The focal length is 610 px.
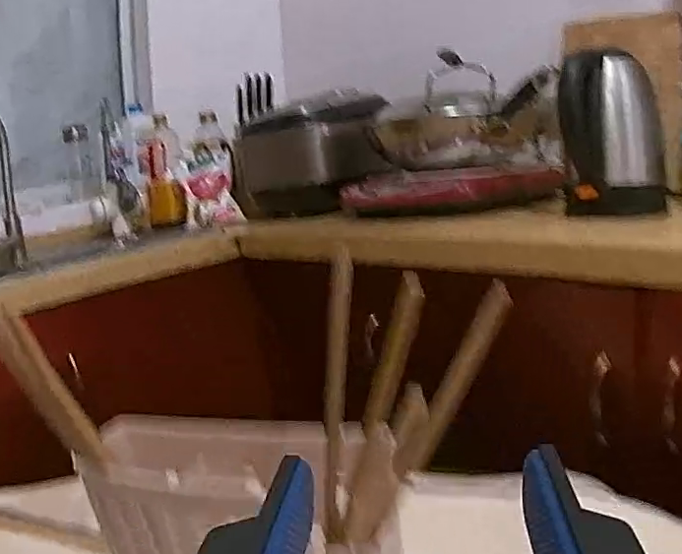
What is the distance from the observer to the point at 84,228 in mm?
1407

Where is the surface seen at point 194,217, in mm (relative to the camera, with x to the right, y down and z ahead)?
(-320, -130, 1287)

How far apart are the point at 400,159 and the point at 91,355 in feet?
1.988

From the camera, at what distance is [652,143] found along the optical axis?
2.307ft

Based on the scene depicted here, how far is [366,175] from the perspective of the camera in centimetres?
117.6

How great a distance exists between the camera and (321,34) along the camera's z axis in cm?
164.5

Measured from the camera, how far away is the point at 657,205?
713 mm

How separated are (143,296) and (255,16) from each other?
3.682 feet

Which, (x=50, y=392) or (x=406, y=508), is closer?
(x=50, y=392)

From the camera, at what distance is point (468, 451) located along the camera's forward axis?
30.16 inches

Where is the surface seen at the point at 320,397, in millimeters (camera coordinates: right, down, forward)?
(-37, 202, 1011)

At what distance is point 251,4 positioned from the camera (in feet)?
5.596

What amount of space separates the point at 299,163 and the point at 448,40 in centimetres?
50.5

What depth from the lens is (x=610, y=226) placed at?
2.172 ft

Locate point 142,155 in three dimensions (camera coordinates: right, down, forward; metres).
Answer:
(-0.480, -0.292, 1.377)

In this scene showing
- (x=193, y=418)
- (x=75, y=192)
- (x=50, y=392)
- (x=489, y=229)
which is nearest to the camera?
(x=50, y=392)

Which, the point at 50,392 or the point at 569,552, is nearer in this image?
the point at 569,552

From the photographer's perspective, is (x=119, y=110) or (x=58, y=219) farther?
(x=119, y=110)

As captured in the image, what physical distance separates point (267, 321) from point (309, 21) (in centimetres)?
102.6

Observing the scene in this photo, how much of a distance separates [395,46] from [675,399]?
3.867 feet

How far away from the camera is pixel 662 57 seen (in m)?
0.935

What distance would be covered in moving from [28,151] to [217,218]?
2.121ft

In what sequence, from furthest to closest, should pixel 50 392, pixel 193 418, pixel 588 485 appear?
pixel 193 418
pixel 588 485
pixel 50 392
